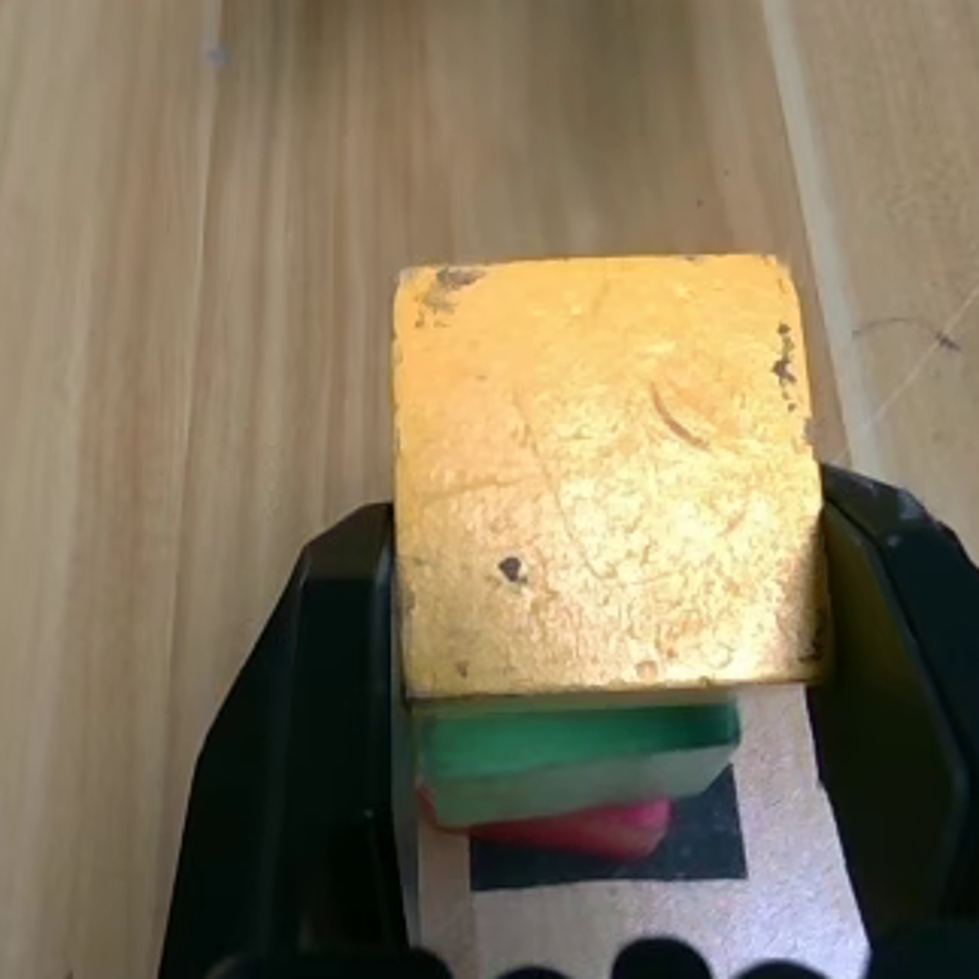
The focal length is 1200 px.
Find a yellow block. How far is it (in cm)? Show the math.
Position in the image: (607, 474)
Endpoints: (602, 258), (612, 695)
Span in the image = sqrt((612 - 602)^2 + (695 - 258)^2) = 437 px
Real span ≈ 4.7 cm
Depth = focal length * real span / span in the image = 1200 * 4.7 / 437 = 12.9 cm
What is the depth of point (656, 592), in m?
0.12
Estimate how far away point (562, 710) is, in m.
0.13
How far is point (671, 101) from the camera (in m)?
0.29
